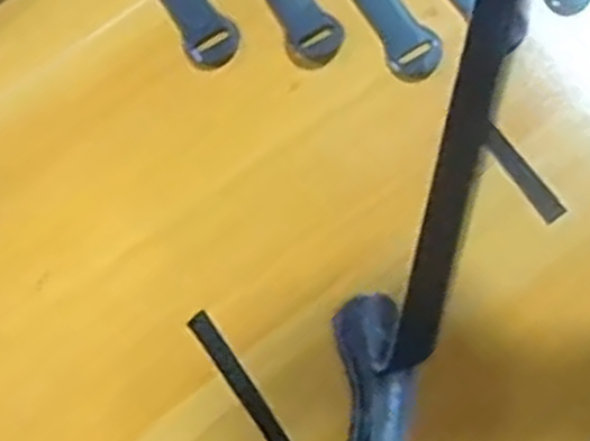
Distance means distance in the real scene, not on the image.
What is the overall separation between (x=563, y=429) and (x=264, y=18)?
0.243m

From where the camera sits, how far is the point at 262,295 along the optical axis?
41.4 centimetres

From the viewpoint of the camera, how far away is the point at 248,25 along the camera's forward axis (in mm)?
452

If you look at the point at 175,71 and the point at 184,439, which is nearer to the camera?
the point at 184,439

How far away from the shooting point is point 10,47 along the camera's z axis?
45.8 centimetres

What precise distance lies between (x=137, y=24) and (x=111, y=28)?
13mm

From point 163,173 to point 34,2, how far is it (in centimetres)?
11.7

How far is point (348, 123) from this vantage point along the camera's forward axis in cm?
42.5

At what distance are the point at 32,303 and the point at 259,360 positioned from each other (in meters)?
0.108

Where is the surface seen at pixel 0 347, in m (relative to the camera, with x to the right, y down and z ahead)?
(-0.132, 0.057, 0.419)

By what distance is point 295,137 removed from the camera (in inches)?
16.92

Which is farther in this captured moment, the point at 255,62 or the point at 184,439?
the point at 255,62

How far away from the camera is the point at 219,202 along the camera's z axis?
1.402 ft

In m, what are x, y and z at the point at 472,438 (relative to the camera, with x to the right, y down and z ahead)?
(0.079, 0.096, 0.399)

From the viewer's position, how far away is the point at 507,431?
40.0 cm

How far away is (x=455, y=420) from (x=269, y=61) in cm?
19.3

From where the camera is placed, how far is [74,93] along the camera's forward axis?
45.0cm

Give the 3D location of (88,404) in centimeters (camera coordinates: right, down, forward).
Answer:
(-9.1, 8.2, 41.4)

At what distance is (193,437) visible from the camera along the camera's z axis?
40.4 cm
